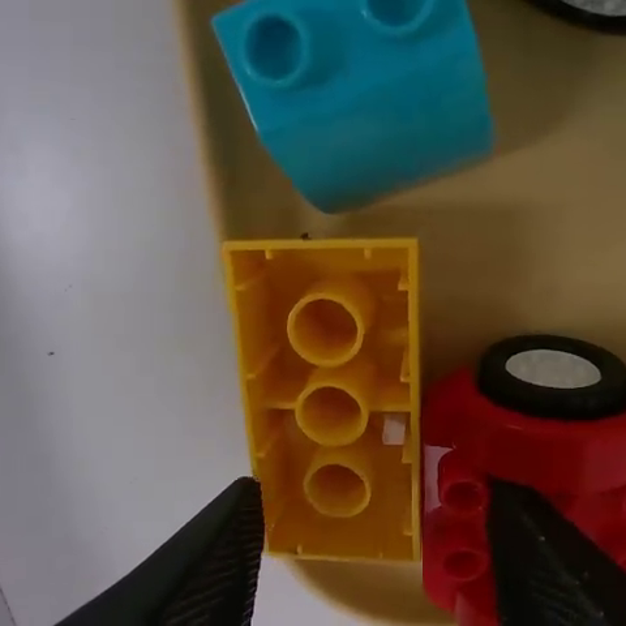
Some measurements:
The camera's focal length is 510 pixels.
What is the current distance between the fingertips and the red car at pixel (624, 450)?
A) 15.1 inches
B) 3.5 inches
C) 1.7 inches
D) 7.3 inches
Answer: C) 1.7 inches
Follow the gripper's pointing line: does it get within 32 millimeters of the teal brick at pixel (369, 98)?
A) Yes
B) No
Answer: B) No
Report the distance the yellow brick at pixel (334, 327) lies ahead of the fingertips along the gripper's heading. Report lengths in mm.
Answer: 9 millimeters
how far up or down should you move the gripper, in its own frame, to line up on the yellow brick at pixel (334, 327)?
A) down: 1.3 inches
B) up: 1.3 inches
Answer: B) up: 1.3 inches
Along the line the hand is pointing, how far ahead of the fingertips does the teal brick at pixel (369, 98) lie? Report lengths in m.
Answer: 0.006 meters
